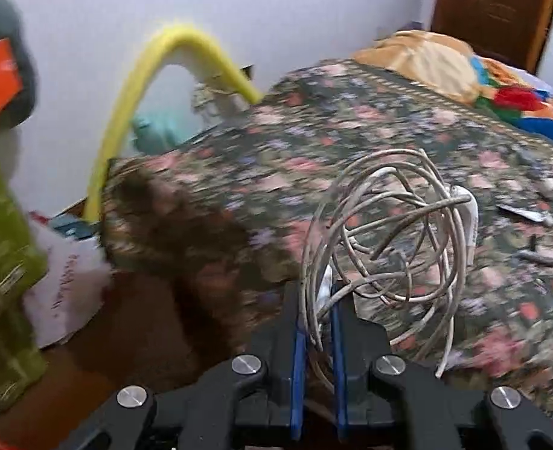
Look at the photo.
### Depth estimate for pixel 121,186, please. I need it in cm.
Around 56.9 cm.

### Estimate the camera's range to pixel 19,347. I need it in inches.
Around 26.4 in.

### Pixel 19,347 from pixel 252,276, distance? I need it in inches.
Straight line: 25.7 in.

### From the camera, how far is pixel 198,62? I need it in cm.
Roughly 119.5 cm.

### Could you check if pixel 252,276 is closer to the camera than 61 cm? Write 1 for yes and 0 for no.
1

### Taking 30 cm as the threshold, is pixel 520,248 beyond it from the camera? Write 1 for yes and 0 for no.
1

